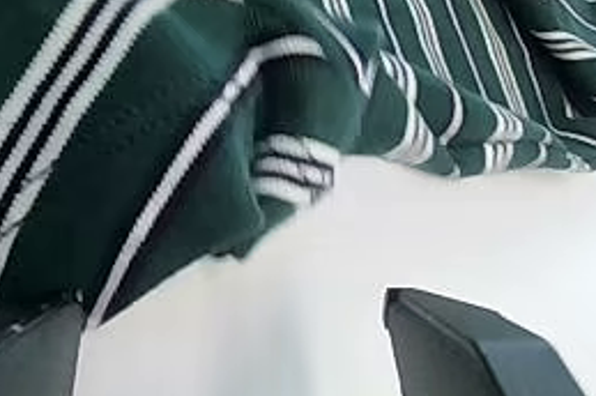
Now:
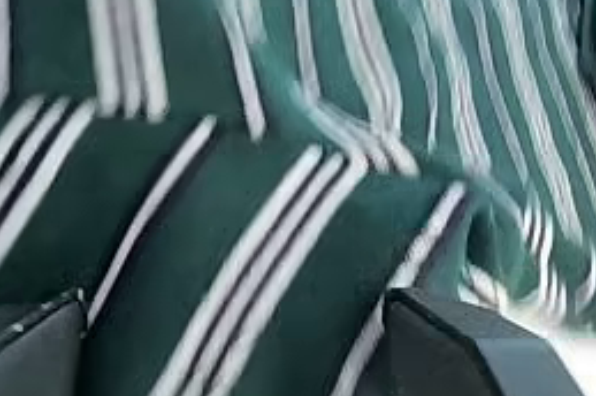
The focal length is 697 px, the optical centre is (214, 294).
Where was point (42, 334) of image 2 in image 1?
on the gripper
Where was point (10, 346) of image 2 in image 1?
on the gripper
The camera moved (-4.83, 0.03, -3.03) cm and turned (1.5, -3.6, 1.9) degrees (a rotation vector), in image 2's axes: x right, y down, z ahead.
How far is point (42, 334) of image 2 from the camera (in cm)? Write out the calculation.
Match in image 1: it moves with the camera, so can't triangulate
Estimated depth ≈ 7.7 cm
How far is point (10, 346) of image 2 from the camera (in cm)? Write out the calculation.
Match in image 1: it moves with the camera, so can't triangulate
Estimated depth ≈ 7.2 cm
